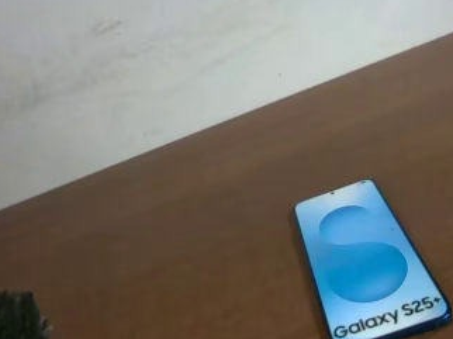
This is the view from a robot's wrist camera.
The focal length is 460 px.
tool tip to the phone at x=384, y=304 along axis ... 14.9 cm
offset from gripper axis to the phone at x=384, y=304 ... 7.6 cm to the right, 13.9 cm down
